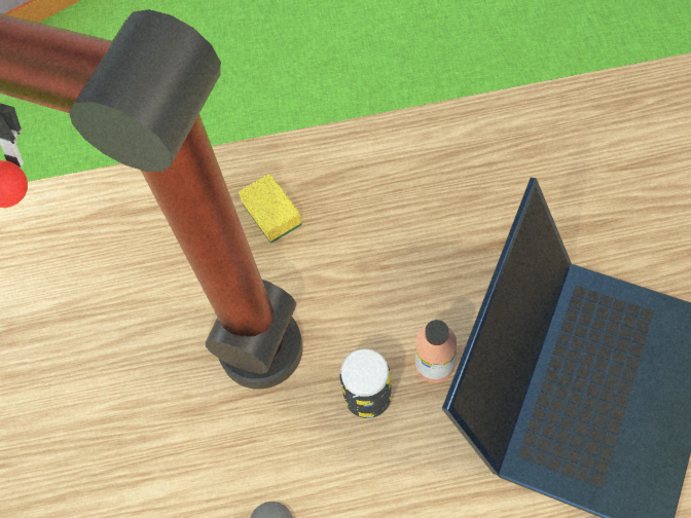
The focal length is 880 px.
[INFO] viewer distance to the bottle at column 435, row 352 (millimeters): 1119
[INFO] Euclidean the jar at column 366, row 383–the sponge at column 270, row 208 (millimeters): 340
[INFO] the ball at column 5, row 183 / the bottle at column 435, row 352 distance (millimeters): 561
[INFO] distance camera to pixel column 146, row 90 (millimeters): 680
